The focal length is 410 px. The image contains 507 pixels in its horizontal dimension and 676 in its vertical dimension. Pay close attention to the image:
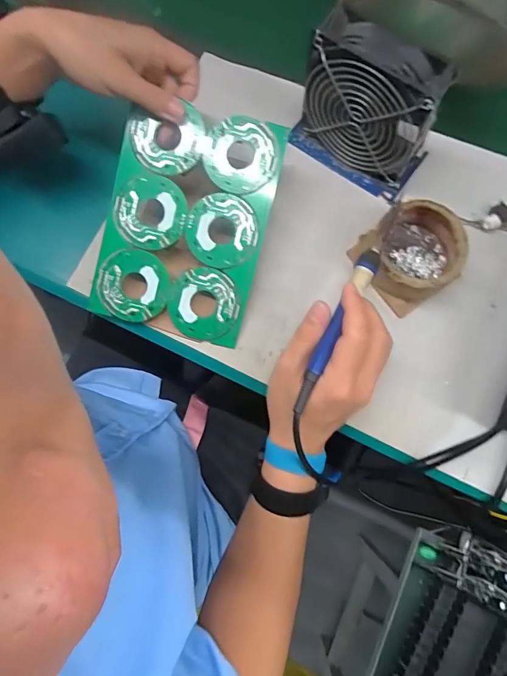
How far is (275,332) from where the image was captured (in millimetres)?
409

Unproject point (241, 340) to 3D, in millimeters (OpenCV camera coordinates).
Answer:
(-12, 3, 407)

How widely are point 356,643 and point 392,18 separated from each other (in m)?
1.03

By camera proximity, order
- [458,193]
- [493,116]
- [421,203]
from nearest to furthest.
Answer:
1. [421,203]
2. [458,193]
3. [493,116]

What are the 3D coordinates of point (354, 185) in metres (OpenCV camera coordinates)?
(0.106, -0.161, 0.436)

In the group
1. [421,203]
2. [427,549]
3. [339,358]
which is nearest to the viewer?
[339,358]

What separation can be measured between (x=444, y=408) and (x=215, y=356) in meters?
0.22

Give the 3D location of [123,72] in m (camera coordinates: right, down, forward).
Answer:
(-0.110, -0.224, 0.348)

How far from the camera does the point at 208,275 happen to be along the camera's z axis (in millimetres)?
396

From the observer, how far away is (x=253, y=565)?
1.188 ft

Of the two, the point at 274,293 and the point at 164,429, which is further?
the point at 164,429

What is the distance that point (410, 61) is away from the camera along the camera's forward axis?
0.33m

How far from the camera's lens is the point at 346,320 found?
312 mm

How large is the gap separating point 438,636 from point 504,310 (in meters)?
0.46

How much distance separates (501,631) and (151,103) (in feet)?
2.50

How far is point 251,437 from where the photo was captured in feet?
1.87

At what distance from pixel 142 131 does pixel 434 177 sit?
29.9 cm

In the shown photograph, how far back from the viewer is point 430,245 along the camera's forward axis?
41.3 centimetres

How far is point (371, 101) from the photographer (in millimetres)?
350

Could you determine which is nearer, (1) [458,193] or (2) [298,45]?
(1) [458,193]

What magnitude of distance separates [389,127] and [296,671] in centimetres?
114.8

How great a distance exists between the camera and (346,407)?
1.056 ft

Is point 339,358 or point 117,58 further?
point 117,58
